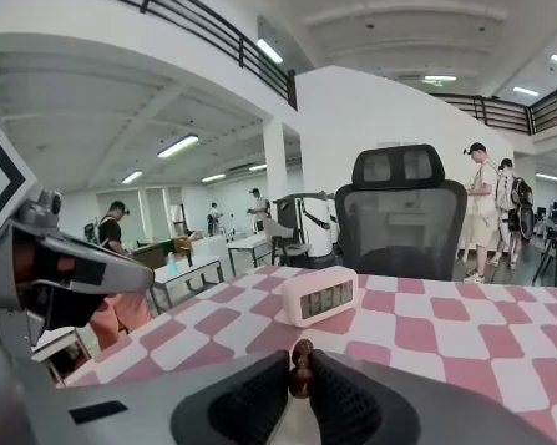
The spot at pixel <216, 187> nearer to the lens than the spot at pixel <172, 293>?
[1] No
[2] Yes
[1] No
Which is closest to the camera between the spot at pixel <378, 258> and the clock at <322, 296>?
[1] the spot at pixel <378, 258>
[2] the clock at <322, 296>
[2] the clock at <322, 296>
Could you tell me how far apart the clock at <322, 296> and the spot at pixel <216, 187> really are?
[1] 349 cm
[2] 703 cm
[2] 703 cm
